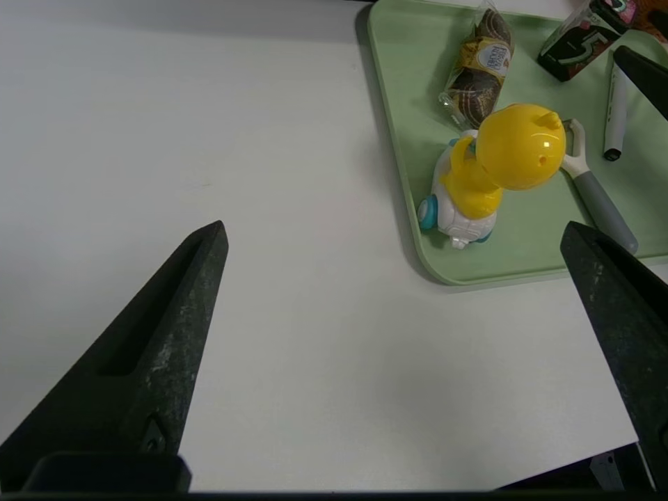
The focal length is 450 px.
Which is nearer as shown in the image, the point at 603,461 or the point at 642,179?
the point at 603,461

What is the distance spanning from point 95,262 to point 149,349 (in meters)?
0.23

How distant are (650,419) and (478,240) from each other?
0.871 feet

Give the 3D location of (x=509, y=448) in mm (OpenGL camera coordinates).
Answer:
(127, -143, -318)

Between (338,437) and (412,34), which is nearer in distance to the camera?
(338,437)

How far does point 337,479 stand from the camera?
0.921 feet

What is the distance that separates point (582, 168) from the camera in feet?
1.32

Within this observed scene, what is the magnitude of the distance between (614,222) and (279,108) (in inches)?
11.97

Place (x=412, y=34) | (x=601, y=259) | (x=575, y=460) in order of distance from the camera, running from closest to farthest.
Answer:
(x=601, y=259) → (x=575, y=460) → (x=412, y=34)

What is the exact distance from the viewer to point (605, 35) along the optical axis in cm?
39.2

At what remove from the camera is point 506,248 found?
366 millimetres

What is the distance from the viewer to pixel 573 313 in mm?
369

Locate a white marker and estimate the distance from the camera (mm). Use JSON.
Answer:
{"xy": [616, 115], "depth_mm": 439}

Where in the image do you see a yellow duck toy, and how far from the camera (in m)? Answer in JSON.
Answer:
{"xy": [504, 163], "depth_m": 0.265}

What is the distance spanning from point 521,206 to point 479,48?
14.4 centimetres

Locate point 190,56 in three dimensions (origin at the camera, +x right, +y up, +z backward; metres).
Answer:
(-0.107, 0.146, -0.338)

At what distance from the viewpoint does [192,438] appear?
10.47 inches

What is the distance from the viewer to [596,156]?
43.1 centimetres

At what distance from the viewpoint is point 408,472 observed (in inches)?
11.58
